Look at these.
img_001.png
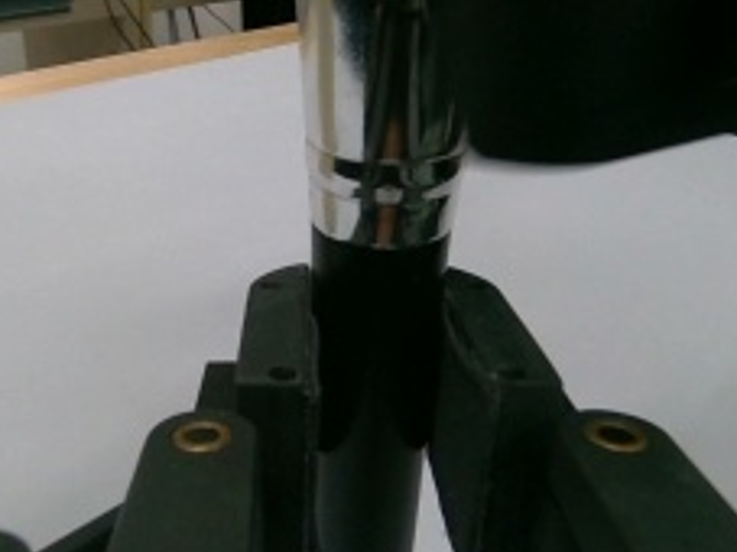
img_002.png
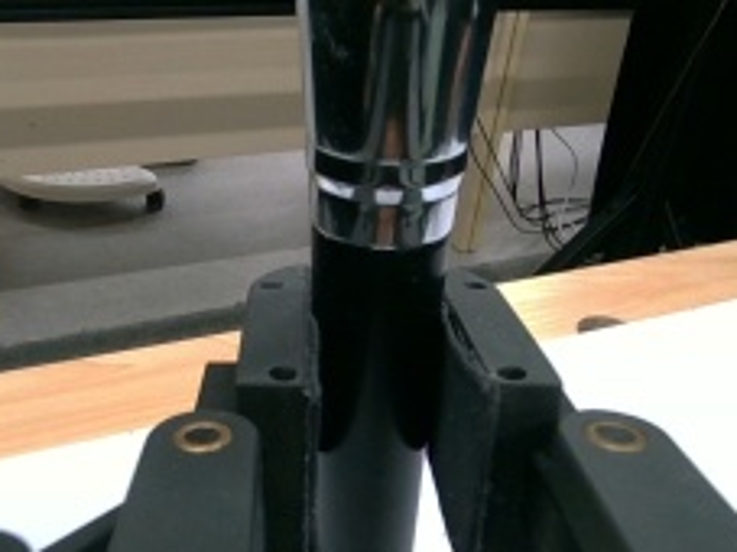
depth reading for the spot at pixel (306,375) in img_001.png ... 77mm
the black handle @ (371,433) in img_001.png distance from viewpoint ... 93mm
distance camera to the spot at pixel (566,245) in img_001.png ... 333mm
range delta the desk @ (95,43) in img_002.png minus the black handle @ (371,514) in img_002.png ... 1105mm
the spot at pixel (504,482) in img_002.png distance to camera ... 80mm
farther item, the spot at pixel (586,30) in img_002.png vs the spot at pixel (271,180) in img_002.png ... the spot at pixel (271,180) in img_002.png
